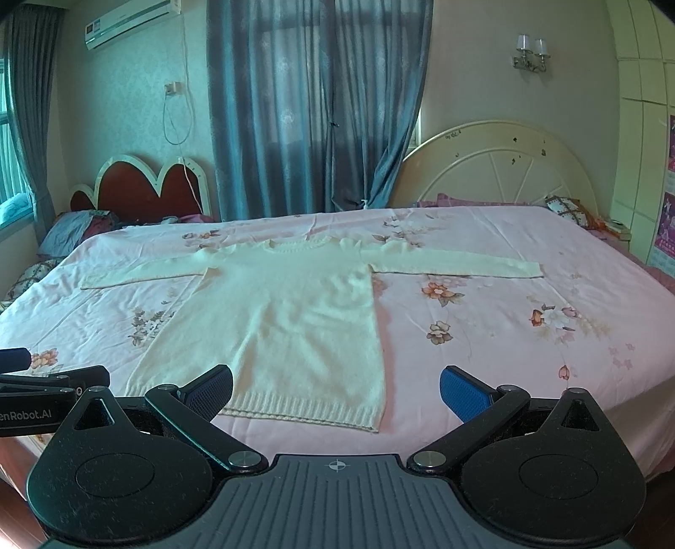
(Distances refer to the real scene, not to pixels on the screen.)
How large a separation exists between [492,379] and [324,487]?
0.349 m

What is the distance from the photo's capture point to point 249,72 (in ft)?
5.139

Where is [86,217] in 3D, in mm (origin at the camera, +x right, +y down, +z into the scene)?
(-1800, -534, 1677)

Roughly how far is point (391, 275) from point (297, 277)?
178 mm

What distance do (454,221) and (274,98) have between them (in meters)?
1.483

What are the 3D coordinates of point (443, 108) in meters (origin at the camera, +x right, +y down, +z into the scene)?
(0.667, -1.163, 1.675)

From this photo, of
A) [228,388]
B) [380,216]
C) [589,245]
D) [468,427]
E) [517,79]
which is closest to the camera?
[468,427]

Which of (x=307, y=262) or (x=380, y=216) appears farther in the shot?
(x=380, y=216)

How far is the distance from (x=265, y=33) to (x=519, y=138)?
5.930 ft

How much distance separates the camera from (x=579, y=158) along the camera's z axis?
67.65 inches

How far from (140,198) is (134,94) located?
83.2 cm

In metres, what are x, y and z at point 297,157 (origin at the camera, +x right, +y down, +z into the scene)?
(-0.256, -0.843, 1.841)

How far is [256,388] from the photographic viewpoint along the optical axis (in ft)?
1.156

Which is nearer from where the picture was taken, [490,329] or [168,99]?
[490,329]

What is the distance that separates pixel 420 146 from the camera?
1797 millimetres

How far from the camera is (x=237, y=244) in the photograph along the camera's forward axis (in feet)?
2.561

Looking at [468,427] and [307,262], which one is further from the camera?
[307,262]

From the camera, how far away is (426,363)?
0.374 metres

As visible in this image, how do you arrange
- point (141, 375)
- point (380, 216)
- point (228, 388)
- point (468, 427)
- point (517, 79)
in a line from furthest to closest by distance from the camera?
point (517, 79), point (380, 216), point (141, 375), point (228, 388), point (468, 427)

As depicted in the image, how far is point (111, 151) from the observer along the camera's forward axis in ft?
5.944

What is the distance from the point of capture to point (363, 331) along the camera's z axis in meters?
0.440

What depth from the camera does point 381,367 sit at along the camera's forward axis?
1.227 feet

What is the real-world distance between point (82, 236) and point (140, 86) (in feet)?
3.845
